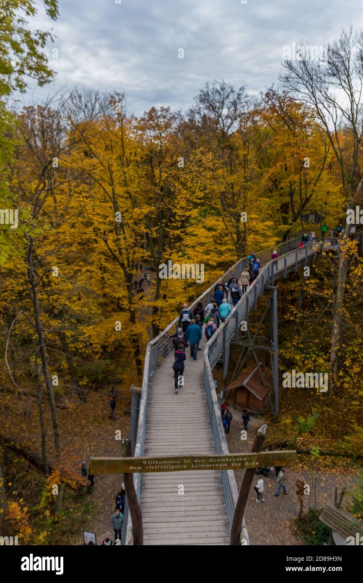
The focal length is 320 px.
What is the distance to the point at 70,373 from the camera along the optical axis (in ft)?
68.3

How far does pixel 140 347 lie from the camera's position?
2252 cm

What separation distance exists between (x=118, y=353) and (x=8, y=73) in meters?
18.7

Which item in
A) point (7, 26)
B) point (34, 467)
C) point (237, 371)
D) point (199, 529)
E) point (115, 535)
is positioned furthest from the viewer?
point (237, 371)

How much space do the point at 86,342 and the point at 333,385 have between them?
13.4m

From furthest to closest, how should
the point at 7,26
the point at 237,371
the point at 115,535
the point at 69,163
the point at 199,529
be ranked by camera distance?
1. the point at 237,371
2. the point at 69,163
3. the point at 115,535
4. the point at 7,26
5. the point at 199,529

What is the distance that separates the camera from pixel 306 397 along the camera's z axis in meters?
17.5

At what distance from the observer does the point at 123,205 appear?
1847cm

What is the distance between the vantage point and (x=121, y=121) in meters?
15.8

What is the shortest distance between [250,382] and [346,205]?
13182mm

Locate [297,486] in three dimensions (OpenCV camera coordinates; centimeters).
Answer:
(400, 671, 1095)

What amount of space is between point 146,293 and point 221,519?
14.0 meters

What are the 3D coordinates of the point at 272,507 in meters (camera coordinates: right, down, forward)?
(3.19, 7.55, 11.15)

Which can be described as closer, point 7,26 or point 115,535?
point 7,26

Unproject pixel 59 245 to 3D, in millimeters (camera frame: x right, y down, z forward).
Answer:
(-5017, -1891, 13117)

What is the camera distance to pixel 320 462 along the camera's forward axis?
12750 millimetres

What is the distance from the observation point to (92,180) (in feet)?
57.4

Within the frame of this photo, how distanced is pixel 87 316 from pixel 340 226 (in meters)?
16.3

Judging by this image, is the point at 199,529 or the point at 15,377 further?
the point at 15,377

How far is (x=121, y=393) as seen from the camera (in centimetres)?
2000

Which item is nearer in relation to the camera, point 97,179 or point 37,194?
point 37,194

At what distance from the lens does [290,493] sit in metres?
11.7

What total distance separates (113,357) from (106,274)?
8157 mm
